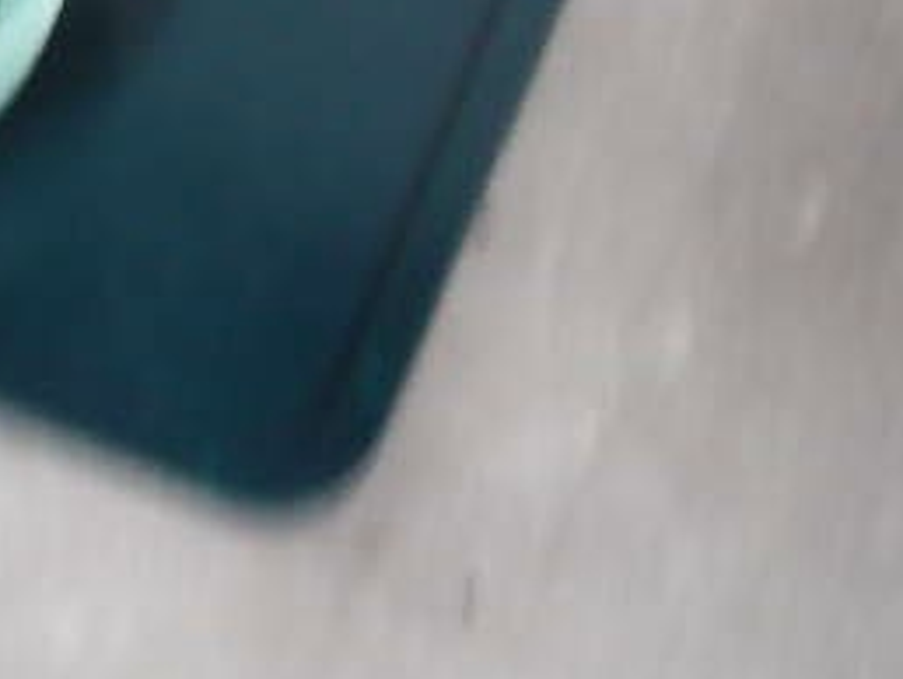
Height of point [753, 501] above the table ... 0.0 cm
